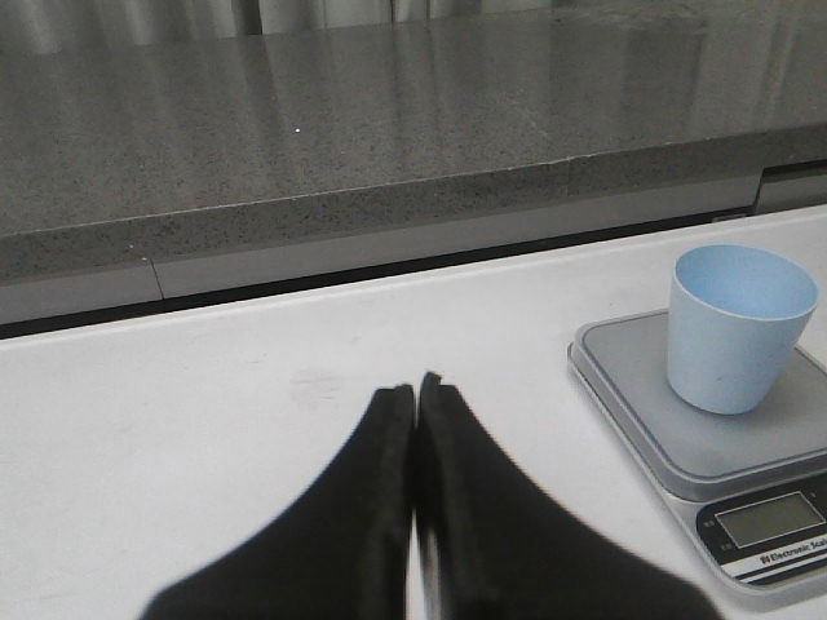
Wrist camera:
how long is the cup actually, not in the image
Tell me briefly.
The maximum extent of the cup is roughly 10.0 cm.
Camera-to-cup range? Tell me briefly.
The cup appears at a camera distance of 39.3 cm.
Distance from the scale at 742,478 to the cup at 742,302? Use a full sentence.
The segment joining the cup at 742,302 and the scale at 742,478 has a length of 10.6 cm.
